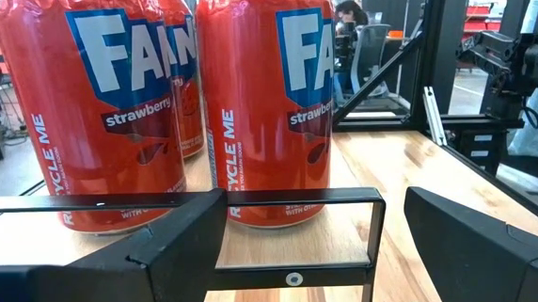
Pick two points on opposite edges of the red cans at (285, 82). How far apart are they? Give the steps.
Actual size ≈ 5.7 cm
Edge pixels: (203, 84), (331, 82)
Size in pixels = √((331 − 203)² + (84 − 82)²) = 128 px
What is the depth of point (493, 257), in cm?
6.7
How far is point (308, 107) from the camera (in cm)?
13.1
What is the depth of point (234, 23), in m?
0.116
